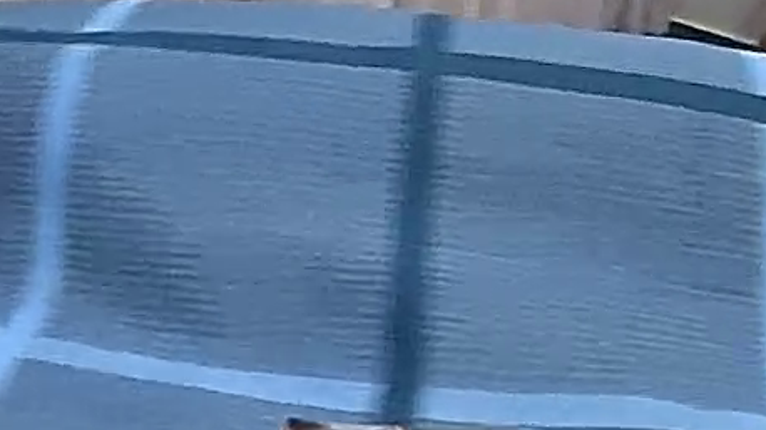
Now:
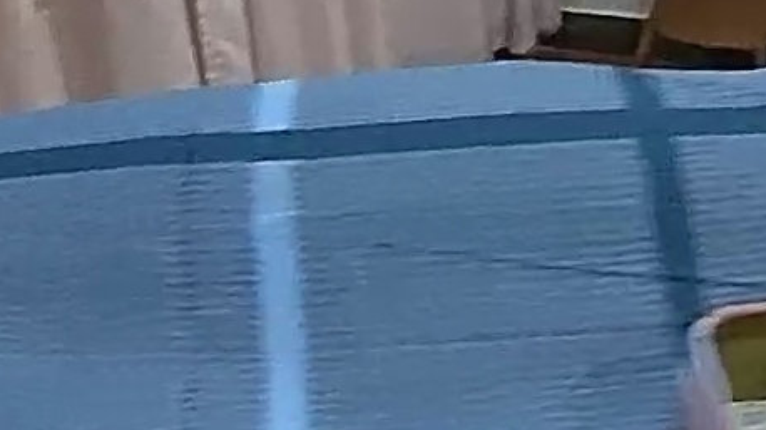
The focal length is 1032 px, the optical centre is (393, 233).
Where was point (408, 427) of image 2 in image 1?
out of view
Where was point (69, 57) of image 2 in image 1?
out of view
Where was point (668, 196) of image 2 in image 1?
out of view
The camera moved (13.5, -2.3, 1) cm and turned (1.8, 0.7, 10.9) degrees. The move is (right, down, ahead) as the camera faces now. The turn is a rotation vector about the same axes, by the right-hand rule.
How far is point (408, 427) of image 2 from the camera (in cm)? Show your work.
Match in image 1: out of view, so can't triangulate
Depth ≈ 25.1 cm
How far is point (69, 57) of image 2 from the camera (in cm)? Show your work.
Match in image 1: out of view, so can't triangulate
Depth ≈ 133.2 cm
